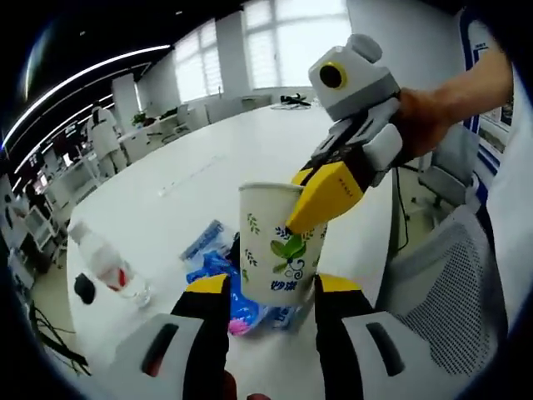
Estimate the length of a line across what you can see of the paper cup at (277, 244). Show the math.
Real span ≈ 5.7 cm
Edge pixels: (240, 244), (322, 244)
Span in pixels = 322 - 240 = 82 px
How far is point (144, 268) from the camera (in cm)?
26.2
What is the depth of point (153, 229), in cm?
35.0
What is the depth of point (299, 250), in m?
0.11
